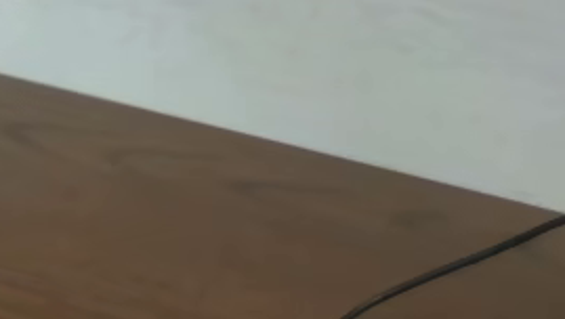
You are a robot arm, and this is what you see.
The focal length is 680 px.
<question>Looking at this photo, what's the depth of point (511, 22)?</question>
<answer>About 22.2 inches.</answer>
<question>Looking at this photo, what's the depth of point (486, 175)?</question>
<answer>About 24.1 inches.</answer>
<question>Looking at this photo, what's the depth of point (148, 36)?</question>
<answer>About 24.9 inches.</answer>
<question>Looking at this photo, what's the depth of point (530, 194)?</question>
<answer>About 24.0 inches.</answer>
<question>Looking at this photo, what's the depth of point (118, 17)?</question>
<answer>About 24.9 inches.</answer>
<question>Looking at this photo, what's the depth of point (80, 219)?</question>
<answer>About 18.1 inches.</answer>
